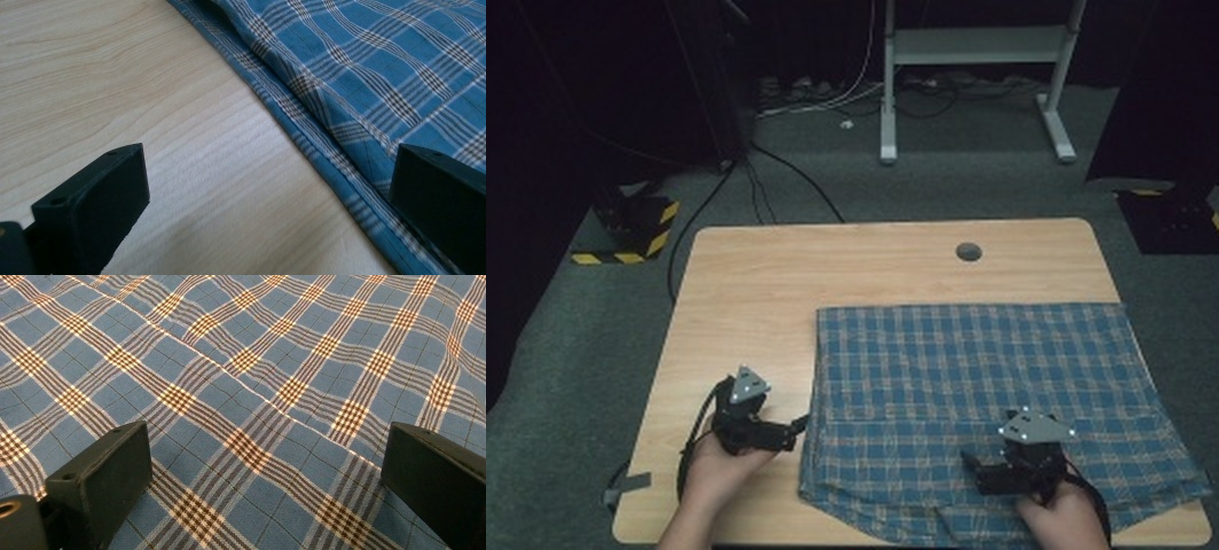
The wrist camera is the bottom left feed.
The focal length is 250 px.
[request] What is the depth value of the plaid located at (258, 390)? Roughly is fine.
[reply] Maybe 0.14 m.
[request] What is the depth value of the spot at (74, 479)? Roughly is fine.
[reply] Maybe 0.05 m.
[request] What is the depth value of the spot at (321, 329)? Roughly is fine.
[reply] Maybe 0.17 m.
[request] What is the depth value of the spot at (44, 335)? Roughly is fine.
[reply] Maybe 0.15 m.
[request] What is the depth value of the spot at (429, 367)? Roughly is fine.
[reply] Maybe 0.14 m.
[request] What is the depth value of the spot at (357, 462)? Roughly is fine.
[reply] Maybe 0.11 m.
